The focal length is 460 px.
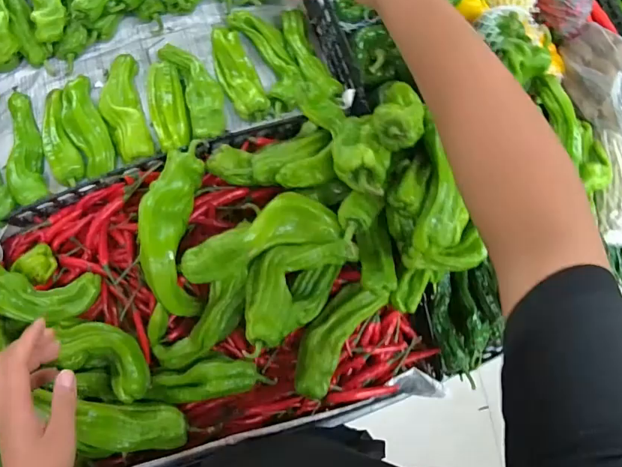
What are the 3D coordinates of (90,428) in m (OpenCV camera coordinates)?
(-0.218, 0.191, 0.392)

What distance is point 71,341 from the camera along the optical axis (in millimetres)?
401

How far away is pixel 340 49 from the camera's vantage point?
1.844 feet

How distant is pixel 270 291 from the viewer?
0.419m

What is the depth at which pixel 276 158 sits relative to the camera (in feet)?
1.453

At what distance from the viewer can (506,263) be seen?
27.9 centimetres

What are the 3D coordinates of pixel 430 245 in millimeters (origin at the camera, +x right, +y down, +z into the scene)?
(108, 9, 410)

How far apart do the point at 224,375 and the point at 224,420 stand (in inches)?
2.94

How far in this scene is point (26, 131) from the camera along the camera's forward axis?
1.575 feet

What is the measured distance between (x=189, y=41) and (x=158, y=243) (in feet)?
1.087

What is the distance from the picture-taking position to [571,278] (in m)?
0.232

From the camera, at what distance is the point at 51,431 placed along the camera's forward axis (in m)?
0.295

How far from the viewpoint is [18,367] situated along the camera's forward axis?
291 mm

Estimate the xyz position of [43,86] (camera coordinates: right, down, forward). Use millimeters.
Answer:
(-350, -209, 524)

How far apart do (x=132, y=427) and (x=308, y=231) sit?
10.50 inches
